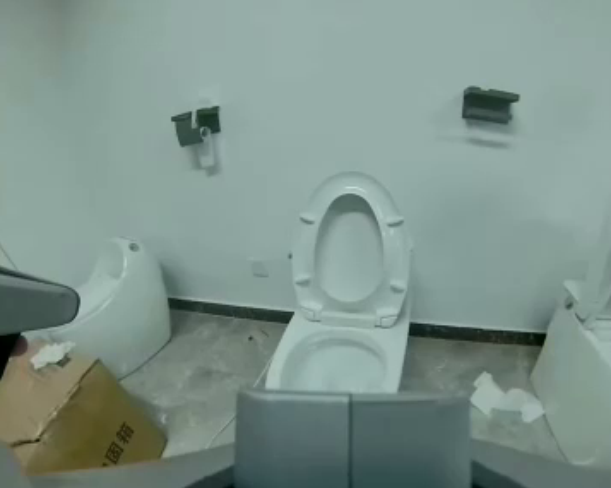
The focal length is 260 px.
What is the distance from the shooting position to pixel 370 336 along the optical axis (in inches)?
27.78

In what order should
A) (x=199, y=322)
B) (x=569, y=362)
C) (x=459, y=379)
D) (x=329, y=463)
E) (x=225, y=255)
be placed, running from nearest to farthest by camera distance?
(x=329, y=463), (x=569, y=362), (x=459, y=379), (x=225, y=255), (x=199, y=322)

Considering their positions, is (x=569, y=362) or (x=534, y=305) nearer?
(x=569, y=362)

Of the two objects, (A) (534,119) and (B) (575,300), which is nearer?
(B) (575,300)

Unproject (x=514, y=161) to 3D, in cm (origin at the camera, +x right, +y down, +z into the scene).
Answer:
(73.5, -34.1, 75.6)

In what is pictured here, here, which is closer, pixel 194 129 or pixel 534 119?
pixel 534 119

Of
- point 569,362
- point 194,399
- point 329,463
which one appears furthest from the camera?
point 194,399

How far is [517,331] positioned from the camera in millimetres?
948

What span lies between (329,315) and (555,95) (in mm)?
1117

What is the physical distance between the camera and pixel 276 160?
1.07 meters

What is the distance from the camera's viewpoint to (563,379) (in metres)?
0.54

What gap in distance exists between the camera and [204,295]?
1.53 metres

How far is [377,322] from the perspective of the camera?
720 mm

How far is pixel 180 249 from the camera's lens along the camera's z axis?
144.2 centimetres

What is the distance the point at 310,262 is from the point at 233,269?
2.385 feet

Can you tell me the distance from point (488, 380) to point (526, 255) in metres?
0.57

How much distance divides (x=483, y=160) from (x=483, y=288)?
0.56 meters

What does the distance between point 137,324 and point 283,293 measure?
0.74 m

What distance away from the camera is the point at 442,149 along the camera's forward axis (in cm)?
84.5

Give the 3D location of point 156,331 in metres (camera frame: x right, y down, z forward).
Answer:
(-0.800, 0.422, 1.260)

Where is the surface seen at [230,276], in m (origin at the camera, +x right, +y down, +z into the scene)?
(-0.409, 0.167, 1.401)

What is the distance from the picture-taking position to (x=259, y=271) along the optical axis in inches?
52.10

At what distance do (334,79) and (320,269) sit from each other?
683mm
